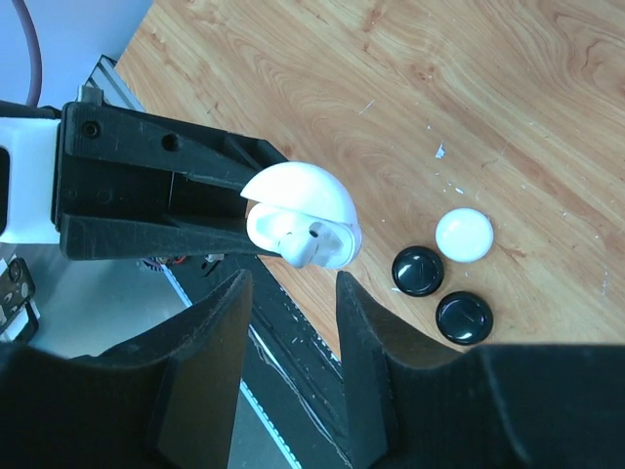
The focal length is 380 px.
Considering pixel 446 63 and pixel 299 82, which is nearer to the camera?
pixel 446 63

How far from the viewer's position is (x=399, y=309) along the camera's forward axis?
382mm

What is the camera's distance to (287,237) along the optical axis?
5.88 inches

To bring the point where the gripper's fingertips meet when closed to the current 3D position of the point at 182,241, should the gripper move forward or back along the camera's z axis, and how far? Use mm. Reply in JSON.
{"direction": "forward", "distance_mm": 29}

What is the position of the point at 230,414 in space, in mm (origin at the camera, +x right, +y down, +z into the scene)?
(-23, 52, 108)

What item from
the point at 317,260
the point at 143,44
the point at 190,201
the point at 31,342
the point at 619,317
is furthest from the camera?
the point at 31,342

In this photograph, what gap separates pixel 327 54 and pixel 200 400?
0.426 m

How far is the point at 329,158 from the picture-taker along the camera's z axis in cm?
42.4

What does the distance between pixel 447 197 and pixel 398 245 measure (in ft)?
0.217

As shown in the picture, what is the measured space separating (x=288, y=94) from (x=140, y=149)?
1.034 feet

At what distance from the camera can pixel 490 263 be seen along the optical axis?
1.134ft

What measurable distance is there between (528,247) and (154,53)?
0.556 metres

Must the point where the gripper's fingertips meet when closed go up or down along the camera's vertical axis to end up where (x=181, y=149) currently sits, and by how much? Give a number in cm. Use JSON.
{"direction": "up", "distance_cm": 5.6}

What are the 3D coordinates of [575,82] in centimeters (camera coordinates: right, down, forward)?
(22.8, -12.8, 32.1)

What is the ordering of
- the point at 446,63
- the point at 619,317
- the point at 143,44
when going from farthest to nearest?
the point at 143,44 > the point at 446,63 > the point at 619,317

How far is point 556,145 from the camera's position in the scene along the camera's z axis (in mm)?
326

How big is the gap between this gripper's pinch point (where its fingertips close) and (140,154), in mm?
89

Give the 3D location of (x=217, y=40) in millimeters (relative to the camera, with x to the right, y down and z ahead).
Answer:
(-124, -256, 505)

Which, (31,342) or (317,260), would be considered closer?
(317,260)

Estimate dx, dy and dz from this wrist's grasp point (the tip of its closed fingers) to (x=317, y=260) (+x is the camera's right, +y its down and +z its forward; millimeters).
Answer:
(10, -8, 4)

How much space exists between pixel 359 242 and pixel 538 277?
251 mm

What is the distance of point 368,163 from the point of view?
40.3cm

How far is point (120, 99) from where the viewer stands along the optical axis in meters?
0.592

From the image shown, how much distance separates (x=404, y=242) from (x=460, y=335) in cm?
10.1

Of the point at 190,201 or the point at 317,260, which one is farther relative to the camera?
the point at 190,201

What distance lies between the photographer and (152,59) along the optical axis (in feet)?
1.843

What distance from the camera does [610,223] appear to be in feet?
1.007
